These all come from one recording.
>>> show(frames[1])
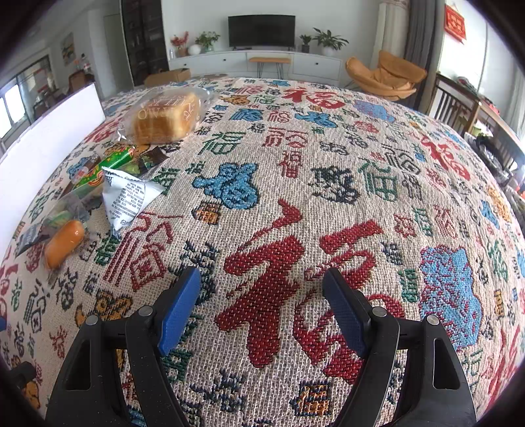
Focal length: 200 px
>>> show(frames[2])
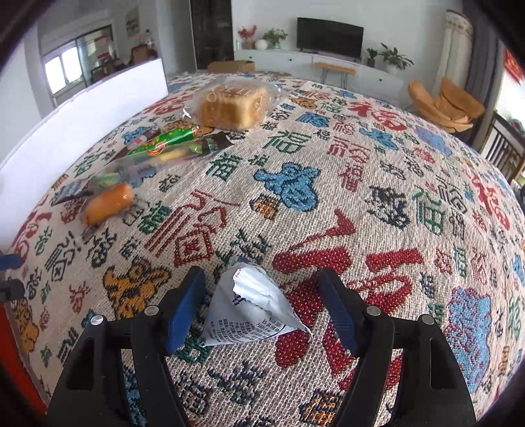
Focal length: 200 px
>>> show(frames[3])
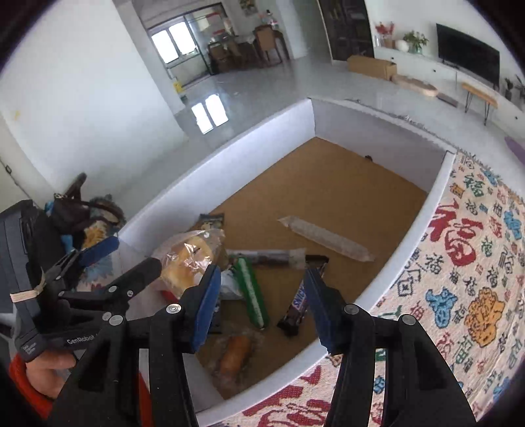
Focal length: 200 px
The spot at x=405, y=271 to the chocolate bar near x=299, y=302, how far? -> 15.3 cm
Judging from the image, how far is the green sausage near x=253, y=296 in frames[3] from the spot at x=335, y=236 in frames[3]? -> 13.4 cm
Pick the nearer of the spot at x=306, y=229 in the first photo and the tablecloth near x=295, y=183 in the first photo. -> The spot at x=306, y=229 in the first photo
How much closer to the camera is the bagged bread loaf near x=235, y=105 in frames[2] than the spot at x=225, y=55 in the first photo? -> 175.8 cm
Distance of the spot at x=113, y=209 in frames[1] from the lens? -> 12.4 cm
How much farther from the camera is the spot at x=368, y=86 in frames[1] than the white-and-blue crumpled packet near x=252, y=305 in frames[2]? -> 115.1 cm
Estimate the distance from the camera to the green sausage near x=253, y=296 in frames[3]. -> 22.5 cm
